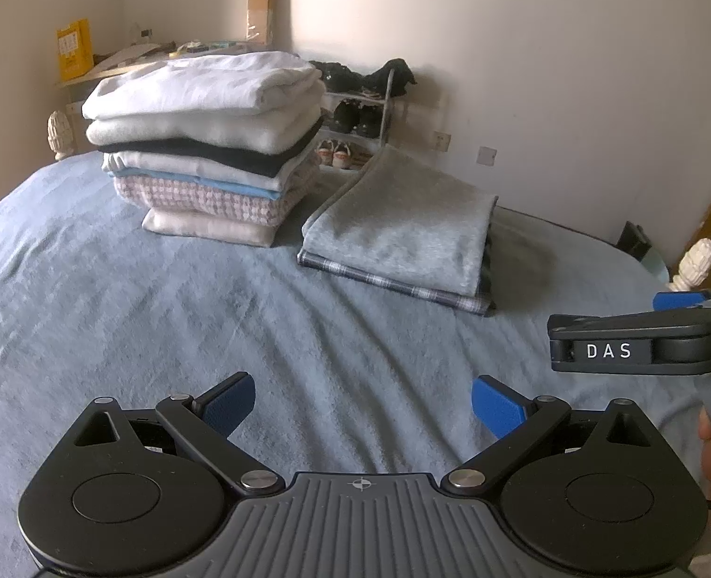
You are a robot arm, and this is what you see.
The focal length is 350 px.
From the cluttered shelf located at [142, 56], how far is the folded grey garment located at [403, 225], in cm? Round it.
It comes to 144 cm.
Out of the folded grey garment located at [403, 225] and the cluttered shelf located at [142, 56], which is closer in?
The folded grey garment.
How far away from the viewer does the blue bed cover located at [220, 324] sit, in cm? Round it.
It's roughly 37 cm from the lens.
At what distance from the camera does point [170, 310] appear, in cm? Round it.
38 cm.
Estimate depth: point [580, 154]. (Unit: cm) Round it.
Point [580, 154] sits about 130 cm away.
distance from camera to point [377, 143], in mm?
Estimated at 1328 mm.
